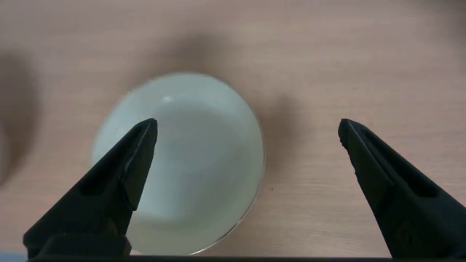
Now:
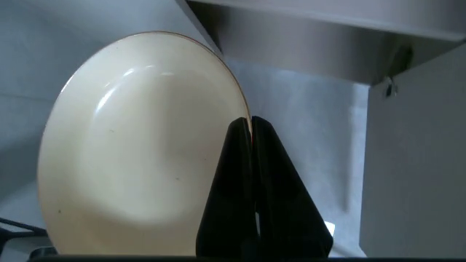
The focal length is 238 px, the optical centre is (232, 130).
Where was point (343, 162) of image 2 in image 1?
out of view
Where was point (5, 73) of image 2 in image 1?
out of view
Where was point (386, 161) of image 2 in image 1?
out of view
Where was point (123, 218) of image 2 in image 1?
out of view
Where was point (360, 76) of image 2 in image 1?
hidden
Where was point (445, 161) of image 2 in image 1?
out of view
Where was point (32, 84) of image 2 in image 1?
out of view
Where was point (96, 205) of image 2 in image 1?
out of view
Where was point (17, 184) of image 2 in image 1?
out of view
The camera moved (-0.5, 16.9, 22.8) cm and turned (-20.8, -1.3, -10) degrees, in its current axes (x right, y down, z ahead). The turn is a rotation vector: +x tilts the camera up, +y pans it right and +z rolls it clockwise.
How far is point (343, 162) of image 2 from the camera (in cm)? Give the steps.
Same point in image 1: out of view, so can't triangulate
Estimated depth ≈ 70.0 cm
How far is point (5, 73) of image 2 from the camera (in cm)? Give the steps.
Same point in image 1: out of view, so can't triangulate
Estimated depth ≈ 53.9 cm
